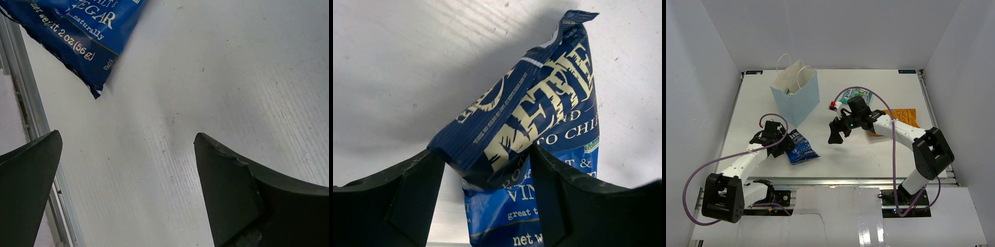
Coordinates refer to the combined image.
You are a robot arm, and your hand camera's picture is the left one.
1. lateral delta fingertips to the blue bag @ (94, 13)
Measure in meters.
left by 0.037 m
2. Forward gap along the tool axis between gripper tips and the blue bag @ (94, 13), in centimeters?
14.3 cm
